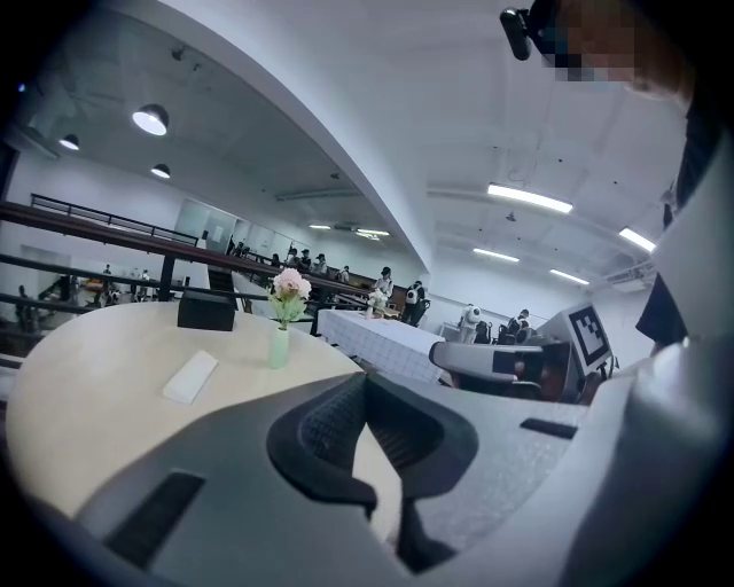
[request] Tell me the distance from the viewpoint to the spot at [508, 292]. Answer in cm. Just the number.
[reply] 437.7
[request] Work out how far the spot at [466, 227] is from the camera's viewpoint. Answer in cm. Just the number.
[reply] 420.3
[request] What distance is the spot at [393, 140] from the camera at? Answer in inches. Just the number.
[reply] 72.3
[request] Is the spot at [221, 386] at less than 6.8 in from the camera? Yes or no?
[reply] no
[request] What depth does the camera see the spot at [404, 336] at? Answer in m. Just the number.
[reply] 1.392
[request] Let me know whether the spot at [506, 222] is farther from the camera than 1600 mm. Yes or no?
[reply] yes
